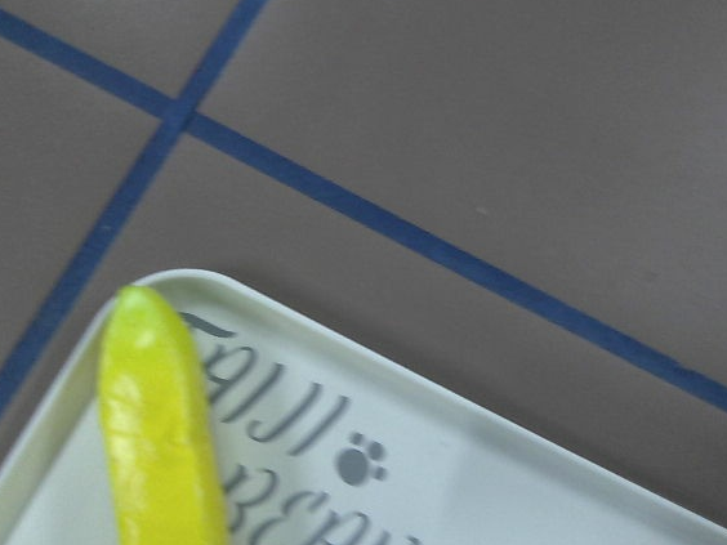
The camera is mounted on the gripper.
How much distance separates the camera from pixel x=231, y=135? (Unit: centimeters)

24.4 centimeters

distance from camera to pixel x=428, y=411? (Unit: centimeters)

23.2 centimeters

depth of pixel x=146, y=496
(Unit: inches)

7.5 inches

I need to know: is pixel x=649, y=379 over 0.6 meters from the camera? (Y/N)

N

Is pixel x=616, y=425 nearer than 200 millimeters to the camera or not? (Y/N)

N

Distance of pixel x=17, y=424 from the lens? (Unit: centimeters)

22.0 centimeters

